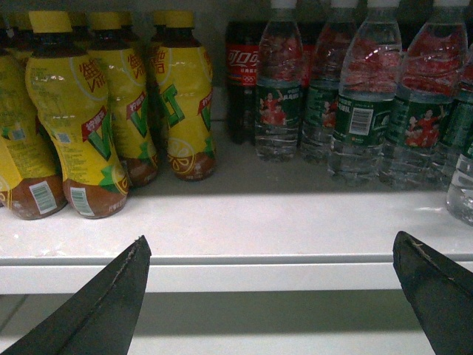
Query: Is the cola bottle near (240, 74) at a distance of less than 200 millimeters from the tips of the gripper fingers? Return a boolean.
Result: false
